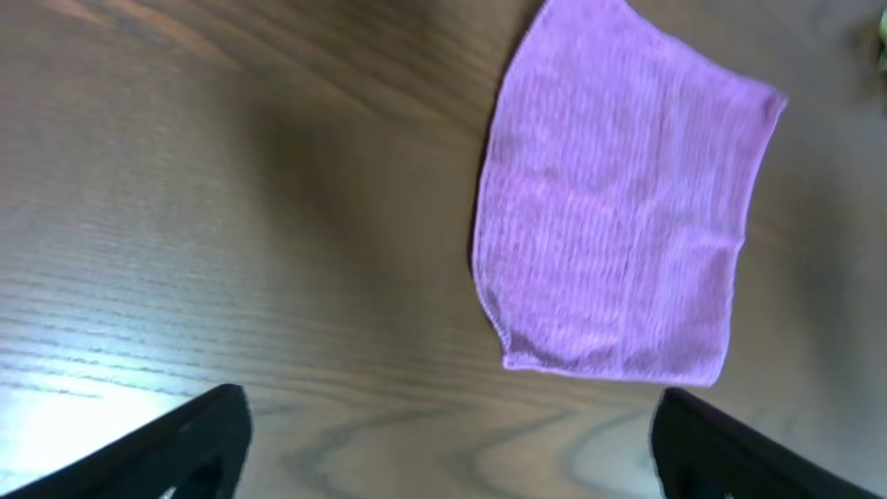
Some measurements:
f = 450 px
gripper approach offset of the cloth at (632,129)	30.7cm
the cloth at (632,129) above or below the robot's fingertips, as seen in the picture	Above
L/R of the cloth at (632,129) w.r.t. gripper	Right
